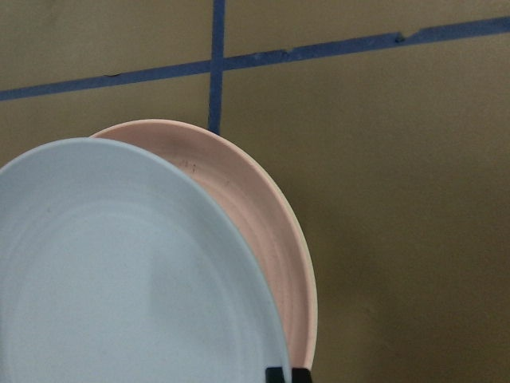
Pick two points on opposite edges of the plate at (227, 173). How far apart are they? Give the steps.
Real span ≈ 15.5 cm
Opposite edges: (150, 120), (317, 312)
Apparent span = √((317 − 150)² + (312 − 120)²) = 254 px
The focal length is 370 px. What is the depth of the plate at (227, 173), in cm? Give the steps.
Distance = focal length × real span ÷ apparent span = 370 × 15.5 ÷ 254 = 22.6 cm
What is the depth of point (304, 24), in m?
0.25
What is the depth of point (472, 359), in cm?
19.6
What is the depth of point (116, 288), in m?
0.20
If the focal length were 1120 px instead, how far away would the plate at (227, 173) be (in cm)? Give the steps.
Distance = focal length × real span ÷ apparent span = 1120 × 15.5 ÷ 254 = 68.3 cm
